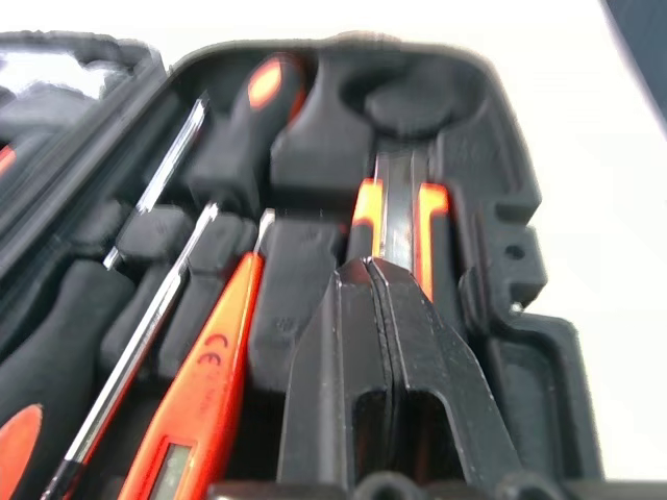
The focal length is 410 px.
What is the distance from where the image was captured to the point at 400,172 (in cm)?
13.6

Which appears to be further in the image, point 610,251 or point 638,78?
point 638,78

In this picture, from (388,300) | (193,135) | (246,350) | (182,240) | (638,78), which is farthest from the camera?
(638,78)

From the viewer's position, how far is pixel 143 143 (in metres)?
0.151

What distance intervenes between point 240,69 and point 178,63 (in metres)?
0.027

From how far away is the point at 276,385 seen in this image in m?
0.090

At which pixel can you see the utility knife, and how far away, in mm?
(399, 214), 123 mm

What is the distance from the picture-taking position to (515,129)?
137mm

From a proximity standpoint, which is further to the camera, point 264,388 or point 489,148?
point 489,148

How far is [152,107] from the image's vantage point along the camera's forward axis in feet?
0.529

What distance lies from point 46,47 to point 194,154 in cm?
12.3

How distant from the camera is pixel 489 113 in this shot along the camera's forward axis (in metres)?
0.150

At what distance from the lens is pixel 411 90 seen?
0.175m

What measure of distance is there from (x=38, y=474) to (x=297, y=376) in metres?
0.064

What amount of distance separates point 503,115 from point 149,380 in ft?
0.453

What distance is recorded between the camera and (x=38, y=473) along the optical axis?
0.082 m

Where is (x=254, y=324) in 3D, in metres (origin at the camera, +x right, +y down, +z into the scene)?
(-0.018, 0.017, 0.096)

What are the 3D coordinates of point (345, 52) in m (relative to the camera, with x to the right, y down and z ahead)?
(0.006, -0.089, 0.184)
